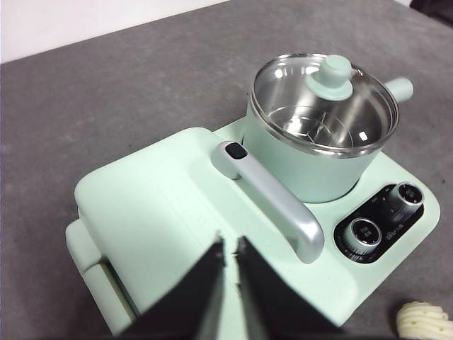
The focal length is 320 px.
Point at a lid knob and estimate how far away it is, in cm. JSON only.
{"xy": [329, 83], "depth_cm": 31.9}
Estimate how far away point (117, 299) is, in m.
0.272
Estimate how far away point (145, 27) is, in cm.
67.4
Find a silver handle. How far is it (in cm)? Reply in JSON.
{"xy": [293, 219], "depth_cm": 27.3}
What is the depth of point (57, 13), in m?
0.557
